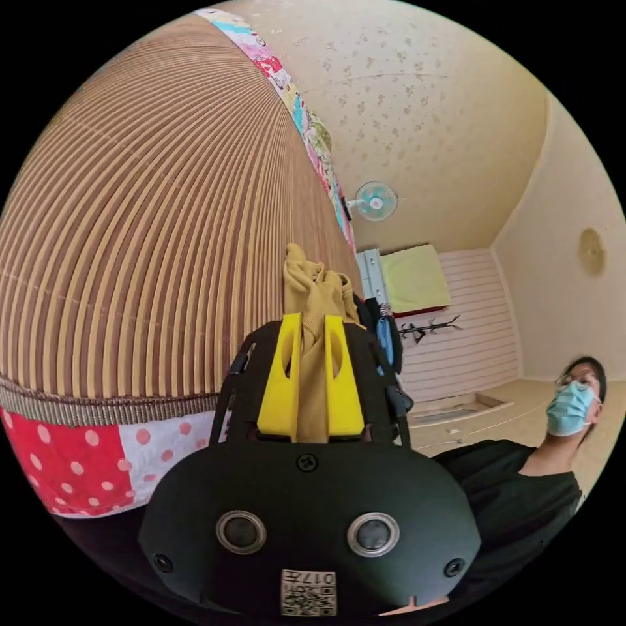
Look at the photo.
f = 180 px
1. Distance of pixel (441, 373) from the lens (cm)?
I'd estimate 255 centimeters.
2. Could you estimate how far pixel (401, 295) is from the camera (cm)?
Its depth is about 272 centimeters.
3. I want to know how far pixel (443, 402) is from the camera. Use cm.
About 240 centimeters.
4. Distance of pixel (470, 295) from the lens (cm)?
Depth: 254 centimeters.
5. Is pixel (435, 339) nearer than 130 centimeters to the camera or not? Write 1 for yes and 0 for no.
0
